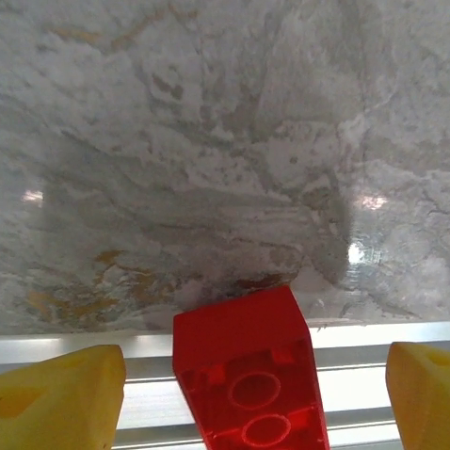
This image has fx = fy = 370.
Looking through the wrist camera, the vertical separation between the gripper's forward line and the red lego is 1 centimetre up.
The red lego lies at roughly 8 centimetres from the camera.
